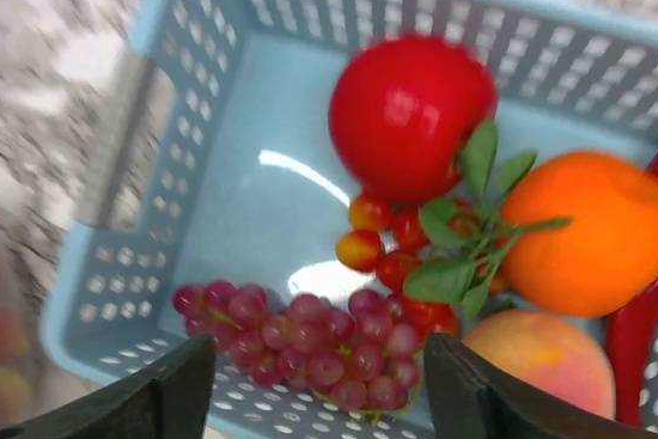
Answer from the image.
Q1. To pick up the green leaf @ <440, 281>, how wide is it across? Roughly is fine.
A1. About 2cm.

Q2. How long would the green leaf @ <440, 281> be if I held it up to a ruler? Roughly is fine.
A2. About 3cm.

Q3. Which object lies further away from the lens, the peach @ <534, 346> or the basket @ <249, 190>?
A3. The basket is more distant.

